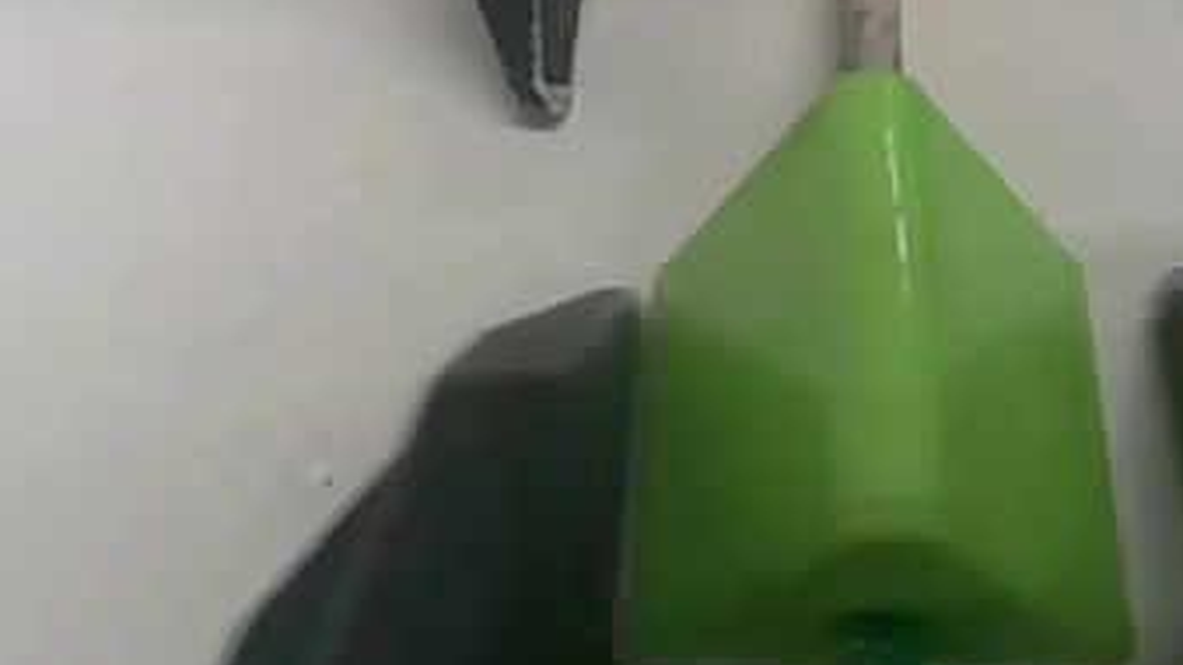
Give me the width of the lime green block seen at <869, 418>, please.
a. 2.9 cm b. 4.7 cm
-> a
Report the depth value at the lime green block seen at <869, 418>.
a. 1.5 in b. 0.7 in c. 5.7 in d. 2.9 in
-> d
